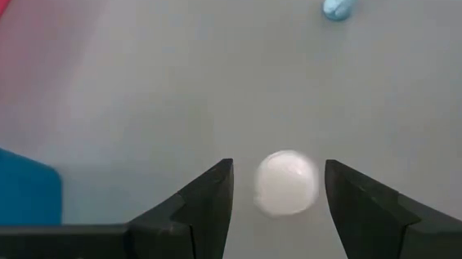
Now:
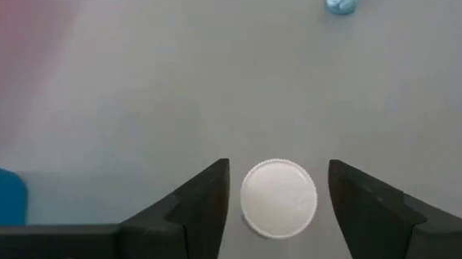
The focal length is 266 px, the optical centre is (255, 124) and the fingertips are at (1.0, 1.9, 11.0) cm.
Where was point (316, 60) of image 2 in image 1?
[314, 63]
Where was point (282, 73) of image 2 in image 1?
[283, 76]
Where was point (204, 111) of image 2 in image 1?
[212, 112]
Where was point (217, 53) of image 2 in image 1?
[224, 57]
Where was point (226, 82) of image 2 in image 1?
[233, 85]
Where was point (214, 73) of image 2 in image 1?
[221, 76]
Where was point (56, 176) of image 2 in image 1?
[85, 170]
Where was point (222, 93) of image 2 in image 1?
[229, 95]
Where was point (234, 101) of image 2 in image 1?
[240, 102]
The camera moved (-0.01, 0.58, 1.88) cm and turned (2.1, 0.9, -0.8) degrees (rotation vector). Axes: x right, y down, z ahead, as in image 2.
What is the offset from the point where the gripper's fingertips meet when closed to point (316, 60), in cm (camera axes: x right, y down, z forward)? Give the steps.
Match in image 1: (314, 63)
Lens distortion: small
With the camera's turn undone = (314, 63) rotated by (-2.1, -0.9, 0.8) degrees = (310, 74)
Shift in y = 74 − 60 = 14 px
Pixels from centre = 74 − 124 = -50 px
Depth = (focal length × move down − pixels from centre × move ahead) ÷ shift = (266 × 0.58 − (-50) × 1.88) ÷ 14 = (154.28 − (-94)) ÷ 14 = 248.28 ÷ 14 = 17.7 cm
Right of the camera = (x − centre x) × depth ÷ focal length = (316 − 255) × 17.7 ÷ 266 = 4.1 cm
Down from the camera = (y − centre y) × depth ÷ focal length = (60 − 124) × 17.7 ÷ 266 = -4.3 cm
Offset = (right, down, depth) − fingertips = (4.1, -4.3, 17.7) − (1.0, 1.9, 11.0) = (3.1, -6.2, 6.7) cm
Between the fingers? no
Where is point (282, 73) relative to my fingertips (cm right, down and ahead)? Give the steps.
Match in image 1: (283, 76)
Lens distortion: small
With the camera's turn undone = (283, 76) rotated by (-2.1, -0.9, 0.8) degrees = (279, 86)
Shift in y = 86 − 73 = 13 px
Pixels from centre = 86 − 124 = -38 px
Depth = (focal length × move down − pixels from centre × move ahead) ÷ shift = (266 × 0.58 − (-38) × 1.88) ÷ 13 = (154.28 − (-71.44)) ÷ 13 = 225.72 ÷ 13 = 17.4 cm
Right of the camera = (x − centre x) × depth ÷ focal length = (282 − 255) × 17.4 ÷ 266 = 1.8 cm
Down from the camera = (y − centre y) × depth ÷ focal length = (73 − 124) × 17.4 ÷ 266 = -3.3 cm
Offset = (right, down, depth) − fingertips = (1.8, -3.3, 17.4) − (1.0, 1.9, 11.0) = (0.8, -5.2, 6.4) cm
Between the fingers? no
